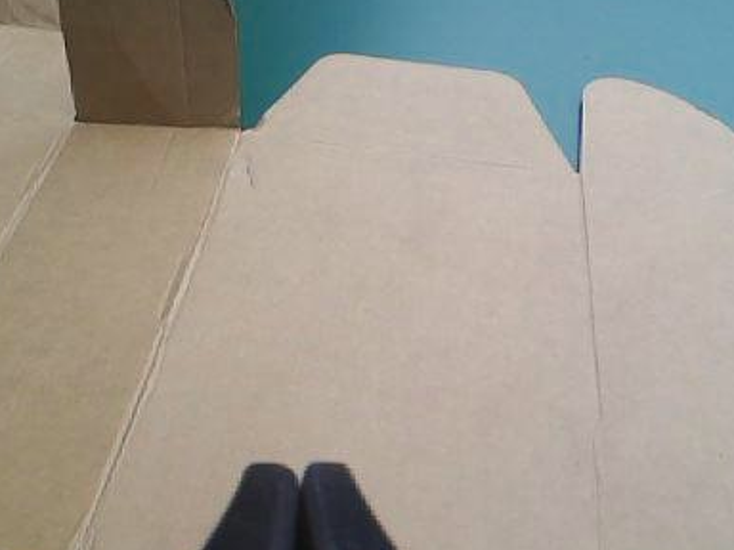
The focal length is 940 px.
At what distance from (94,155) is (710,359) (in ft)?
1.039

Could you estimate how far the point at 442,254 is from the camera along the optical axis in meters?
0.453

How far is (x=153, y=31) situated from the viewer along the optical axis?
1.599ft

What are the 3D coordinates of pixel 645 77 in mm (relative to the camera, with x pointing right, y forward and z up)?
(162, 574, 116)

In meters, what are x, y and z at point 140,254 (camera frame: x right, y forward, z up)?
(-0.108, 0.442, 0.010)

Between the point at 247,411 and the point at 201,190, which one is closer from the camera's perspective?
the point at 247,411

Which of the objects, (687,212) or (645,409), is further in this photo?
(687,212)

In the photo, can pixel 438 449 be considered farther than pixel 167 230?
No

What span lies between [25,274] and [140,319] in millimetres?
64

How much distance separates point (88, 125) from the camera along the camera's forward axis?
515 mm

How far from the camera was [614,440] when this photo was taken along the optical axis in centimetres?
38.1

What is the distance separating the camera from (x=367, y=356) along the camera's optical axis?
0.405 meters

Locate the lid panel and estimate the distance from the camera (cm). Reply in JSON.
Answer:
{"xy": [423, 348], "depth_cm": 41.0}

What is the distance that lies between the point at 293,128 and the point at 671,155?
20.2cm

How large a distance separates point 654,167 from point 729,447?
17.8 cm

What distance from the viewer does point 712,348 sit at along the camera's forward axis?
0.419 meters

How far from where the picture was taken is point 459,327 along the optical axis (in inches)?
16.54

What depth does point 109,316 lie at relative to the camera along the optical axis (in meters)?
0.414
